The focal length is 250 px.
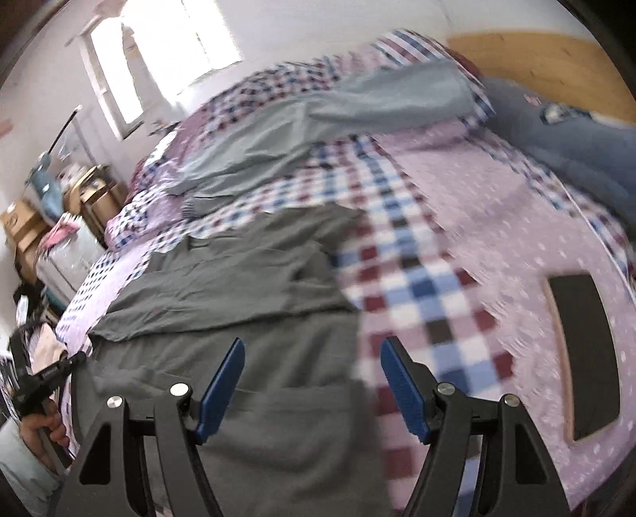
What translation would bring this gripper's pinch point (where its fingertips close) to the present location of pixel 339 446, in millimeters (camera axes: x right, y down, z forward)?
(16, 75, 4)

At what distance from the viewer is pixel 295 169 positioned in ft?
1.943

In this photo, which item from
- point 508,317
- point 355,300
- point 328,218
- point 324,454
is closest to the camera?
point 324,454

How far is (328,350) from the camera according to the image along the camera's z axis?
19.6 centimetres

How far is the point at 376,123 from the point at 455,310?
55.8 centimetres

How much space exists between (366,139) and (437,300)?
1.733 ft

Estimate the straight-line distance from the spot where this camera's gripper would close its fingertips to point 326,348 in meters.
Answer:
0.074

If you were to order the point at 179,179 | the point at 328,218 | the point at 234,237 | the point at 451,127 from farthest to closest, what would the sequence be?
the point at 179,179 → the point at 451,127 → the point at 234,237 → the point at 328,218

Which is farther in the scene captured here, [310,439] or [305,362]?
[305,362]

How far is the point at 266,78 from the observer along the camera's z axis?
688 mm

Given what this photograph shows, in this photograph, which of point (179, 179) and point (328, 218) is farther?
point (179, 179)

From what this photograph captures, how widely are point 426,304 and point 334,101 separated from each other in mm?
652

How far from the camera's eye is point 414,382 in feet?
0.251

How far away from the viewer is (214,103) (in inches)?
29.05

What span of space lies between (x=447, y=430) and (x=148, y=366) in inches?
12.35

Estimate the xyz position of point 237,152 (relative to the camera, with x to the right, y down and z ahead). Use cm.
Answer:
(-22.7, -36.8, 63.9)

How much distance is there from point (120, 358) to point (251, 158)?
0.583 metres

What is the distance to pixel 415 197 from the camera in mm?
350

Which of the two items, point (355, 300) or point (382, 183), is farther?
point (382, 183)

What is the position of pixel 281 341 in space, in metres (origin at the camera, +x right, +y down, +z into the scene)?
(-0.030, 0.060, 0.219)

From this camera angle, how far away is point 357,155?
21.79 inches

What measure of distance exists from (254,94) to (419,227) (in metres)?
0.789

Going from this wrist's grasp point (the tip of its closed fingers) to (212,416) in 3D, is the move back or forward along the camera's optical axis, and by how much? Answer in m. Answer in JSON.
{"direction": "back", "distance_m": 0.061}

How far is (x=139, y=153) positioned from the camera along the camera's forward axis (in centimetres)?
113.8

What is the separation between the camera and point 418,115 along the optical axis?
47.7 cm

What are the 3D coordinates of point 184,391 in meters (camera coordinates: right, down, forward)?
(-0.045, 0.040, 0.069)

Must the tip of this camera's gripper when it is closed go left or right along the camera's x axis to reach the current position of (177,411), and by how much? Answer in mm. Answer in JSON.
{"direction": "left", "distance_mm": 44}
